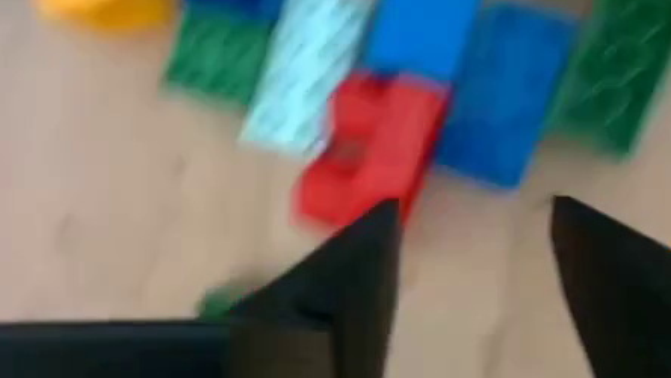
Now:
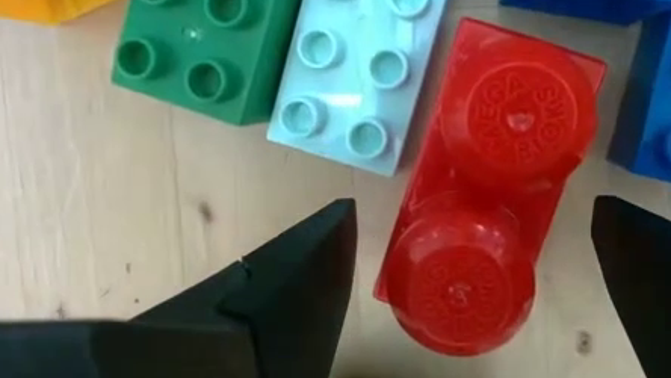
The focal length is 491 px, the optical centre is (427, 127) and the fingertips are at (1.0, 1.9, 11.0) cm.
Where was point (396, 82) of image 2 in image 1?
[321, 101]
